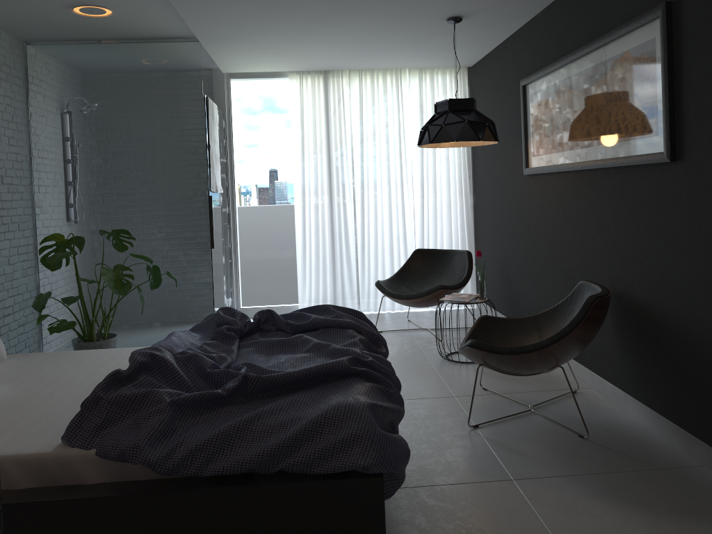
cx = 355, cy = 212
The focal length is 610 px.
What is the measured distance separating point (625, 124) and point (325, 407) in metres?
2.20

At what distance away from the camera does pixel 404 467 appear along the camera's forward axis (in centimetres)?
207

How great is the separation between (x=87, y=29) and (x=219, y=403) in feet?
11.5

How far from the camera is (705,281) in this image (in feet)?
8.63

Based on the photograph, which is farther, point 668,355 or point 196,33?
point 196,33

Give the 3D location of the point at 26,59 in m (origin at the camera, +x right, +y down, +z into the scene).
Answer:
(-2.64, -1.22, 4.92)

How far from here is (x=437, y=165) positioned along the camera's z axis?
250 inches

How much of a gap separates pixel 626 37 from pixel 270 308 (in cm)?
432

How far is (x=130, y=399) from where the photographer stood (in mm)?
2123

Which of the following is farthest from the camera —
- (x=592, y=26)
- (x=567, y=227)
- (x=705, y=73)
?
(x=567, y=227)

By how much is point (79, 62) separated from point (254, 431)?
3.96 metres

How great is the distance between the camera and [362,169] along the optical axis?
621 cm

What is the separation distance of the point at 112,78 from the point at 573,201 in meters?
3.66

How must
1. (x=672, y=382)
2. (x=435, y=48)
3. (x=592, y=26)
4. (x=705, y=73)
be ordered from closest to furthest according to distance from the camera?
(x=705, y=73)
(x=672, y=382)
(x=592, y=26)
(x=435, y=48)

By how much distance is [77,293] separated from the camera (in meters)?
5.01

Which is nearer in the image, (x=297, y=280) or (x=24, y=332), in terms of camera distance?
(x=24, y=332)

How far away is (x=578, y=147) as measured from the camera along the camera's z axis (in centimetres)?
381

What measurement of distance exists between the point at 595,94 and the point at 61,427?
10.3 feet

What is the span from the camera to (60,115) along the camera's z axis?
195 inches

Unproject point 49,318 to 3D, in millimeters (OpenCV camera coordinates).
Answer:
(-2495, 867, 4992)

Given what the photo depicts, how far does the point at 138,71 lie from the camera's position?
4.98m

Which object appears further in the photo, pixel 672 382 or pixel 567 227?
pixel 567 227

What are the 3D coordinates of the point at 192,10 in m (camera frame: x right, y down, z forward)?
(-1.07, -1.32, 4.02)
